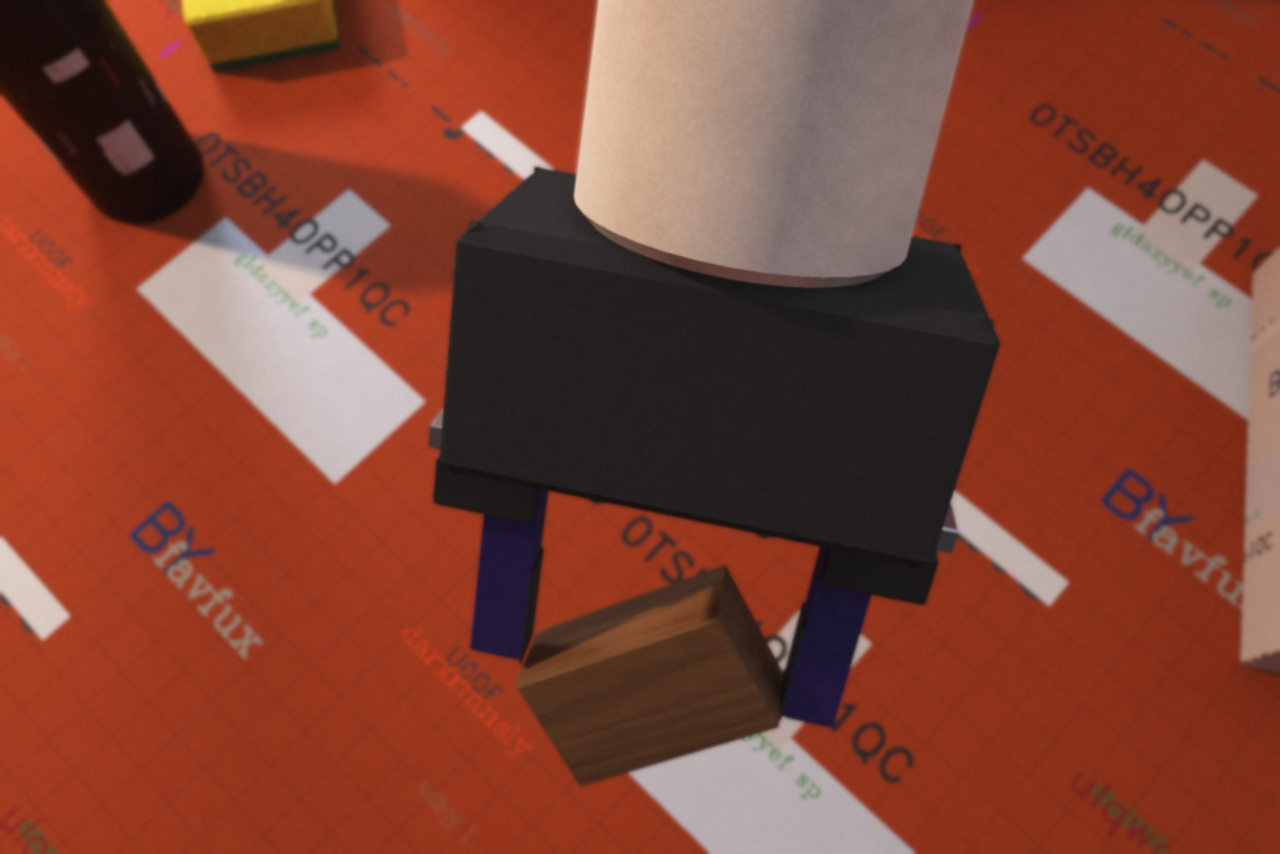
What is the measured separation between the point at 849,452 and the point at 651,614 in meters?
0.076

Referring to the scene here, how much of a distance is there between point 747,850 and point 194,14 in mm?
482

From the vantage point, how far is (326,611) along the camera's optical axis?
1.594 ft

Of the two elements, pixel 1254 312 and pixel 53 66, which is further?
pixel 1254 312

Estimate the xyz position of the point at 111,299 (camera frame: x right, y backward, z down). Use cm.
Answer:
(-26.1, -54.7, -6.3)

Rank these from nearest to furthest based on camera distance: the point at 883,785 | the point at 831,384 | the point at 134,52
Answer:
the point at 831,384, the point at 883,785, the point at 134,52

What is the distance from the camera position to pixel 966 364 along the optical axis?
0.636ft

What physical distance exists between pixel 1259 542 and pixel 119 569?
1.640 feet

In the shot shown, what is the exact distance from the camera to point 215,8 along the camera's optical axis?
22.28 inches

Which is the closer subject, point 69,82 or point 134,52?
point 69,82

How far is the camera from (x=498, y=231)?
19.9 cm

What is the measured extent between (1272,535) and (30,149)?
628 mm

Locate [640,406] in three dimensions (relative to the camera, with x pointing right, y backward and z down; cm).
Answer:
(0.0, -20.7, -0.4)

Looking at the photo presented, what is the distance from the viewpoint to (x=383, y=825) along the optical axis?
45.2 centimetres

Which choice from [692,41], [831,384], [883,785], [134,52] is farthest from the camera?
[134,52]

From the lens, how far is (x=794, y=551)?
1.617ft

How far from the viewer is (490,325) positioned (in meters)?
0.204

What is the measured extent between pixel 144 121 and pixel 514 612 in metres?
0.375

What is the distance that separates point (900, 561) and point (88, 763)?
39.2 cm

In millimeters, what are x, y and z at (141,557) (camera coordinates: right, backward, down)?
(-224, -496, 59)

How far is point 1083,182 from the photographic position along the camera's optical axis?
564 mm

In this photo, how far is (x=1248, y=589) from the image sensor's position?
1.567 ft
